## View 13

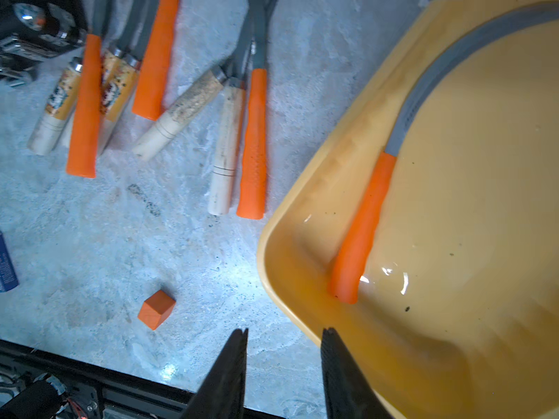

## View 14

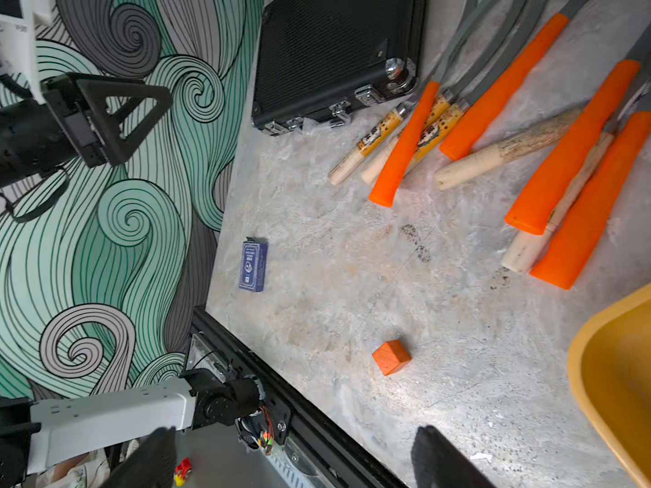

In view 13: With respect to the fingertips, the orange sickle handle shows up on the left side of the frame.
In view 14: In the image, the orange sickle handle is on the right.
